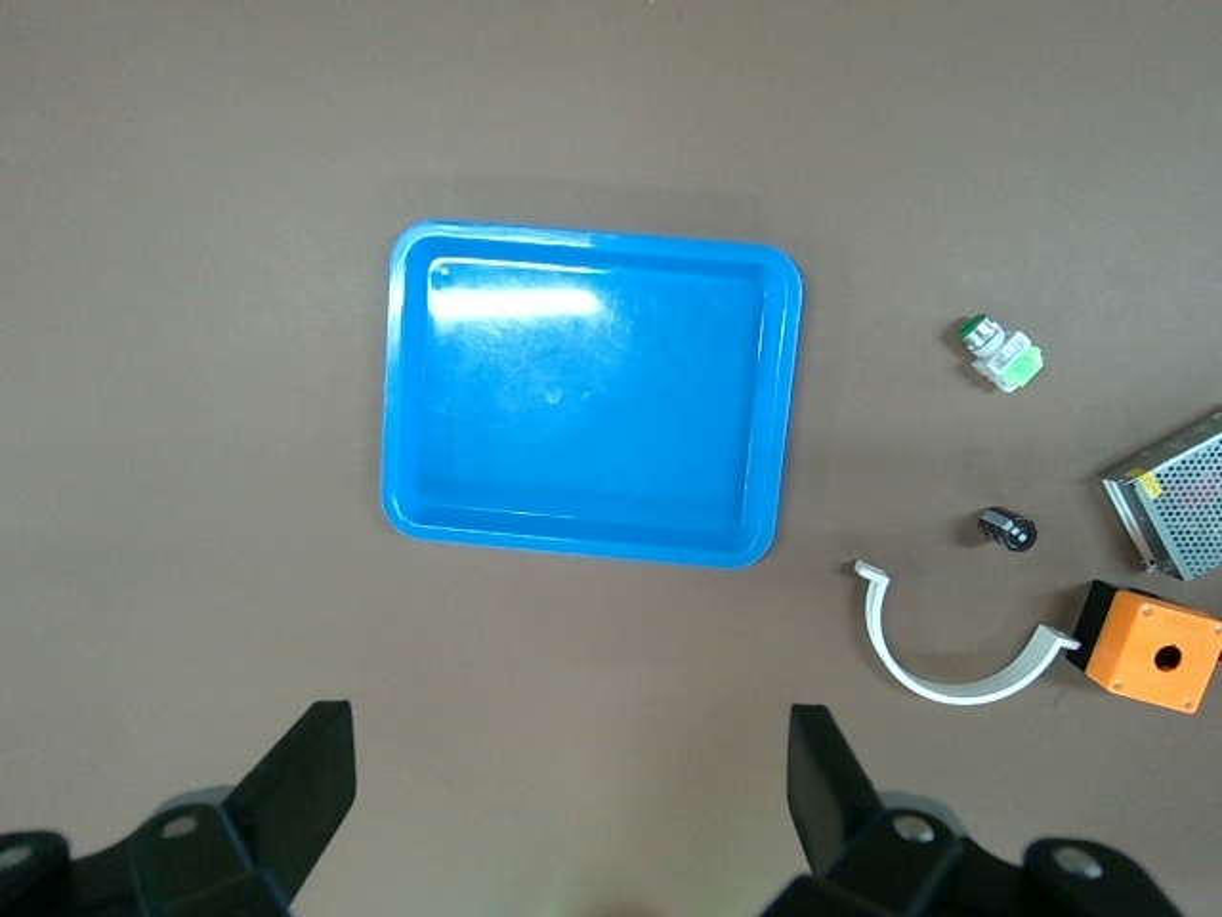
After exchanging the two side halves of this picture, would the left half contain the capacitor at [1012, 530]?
yes
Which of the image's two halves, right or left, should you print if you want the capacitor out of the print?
left
